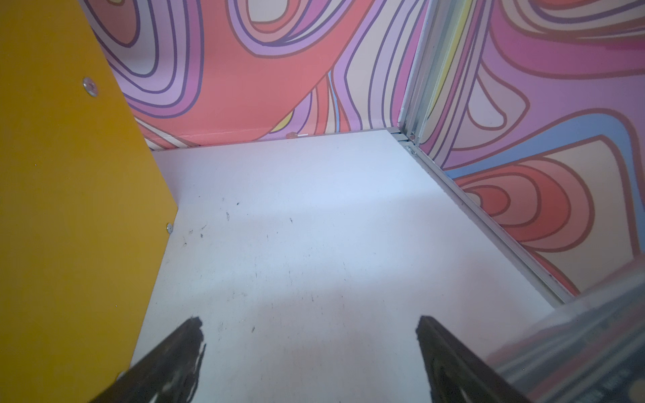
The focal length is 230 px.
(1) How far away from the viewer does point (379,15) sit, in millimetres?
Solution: 349 mm.
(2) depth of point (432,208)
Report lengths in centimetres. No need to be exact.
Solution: 27 cm.
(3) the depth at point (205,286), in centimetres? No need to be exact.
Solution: 20 cm.
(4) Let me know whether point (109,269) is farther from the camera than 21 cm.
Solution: No.
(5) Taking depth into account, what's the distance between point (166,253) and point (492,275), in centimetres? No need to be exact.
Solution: 32 cm.
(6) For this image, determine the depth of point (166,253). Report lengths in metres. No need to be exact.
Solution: 0.23 m.
